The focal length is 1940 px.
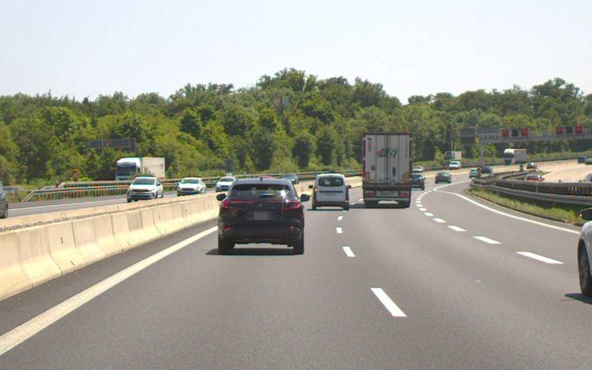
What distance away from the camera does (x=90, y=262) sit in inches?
1270

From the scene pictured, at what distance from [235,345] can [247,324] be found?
98.6 inches

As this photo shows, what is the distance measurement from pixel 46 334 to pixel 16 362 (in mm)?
2868

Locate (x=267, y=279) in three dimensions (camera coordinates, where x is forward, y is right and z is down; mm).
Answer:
(29176, -432, 1410)

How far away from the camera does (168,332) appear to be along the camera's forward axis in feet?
62.4

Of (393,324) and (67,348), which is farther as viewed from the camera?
(393,324)

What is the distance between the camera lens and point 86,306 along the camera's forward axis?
2278cm

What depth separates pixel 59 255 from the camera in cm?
2962

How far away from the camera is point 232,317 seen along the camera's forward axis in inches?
833

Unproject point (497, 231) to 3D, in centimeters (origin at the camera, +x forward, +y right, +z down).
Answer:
(5526, 572, 132)

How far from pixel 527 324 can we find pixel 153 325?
13.0ft

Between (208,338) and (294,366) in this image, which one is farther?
(208,338)

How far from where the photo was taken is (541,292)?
86.9 feet

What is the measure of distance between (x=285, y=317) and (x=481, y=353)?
4444mm

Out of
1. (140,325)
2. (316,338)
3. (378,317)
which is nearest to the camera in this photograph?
(316,338)

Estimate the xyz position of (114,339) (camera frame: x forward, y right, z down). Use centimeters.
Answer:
(1825, -172, 145)

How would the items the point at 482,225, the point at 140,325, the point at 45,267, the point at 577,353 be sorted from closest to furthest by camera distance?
1. the point at 577,353
2. the point at 140,325
3. the point at 45,267
4. the point at 482,225

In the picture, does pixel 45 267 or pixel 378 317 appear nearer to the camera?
pixel 378 317

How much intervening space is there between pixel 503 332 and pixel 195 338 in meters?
3.35

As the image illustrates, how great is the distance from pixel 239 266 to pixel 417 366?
56.8 feet

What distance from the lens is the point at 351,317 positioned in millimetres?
21279

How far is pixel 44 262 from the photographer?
91.4 ft

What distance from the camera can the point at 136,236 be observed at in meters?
41.7
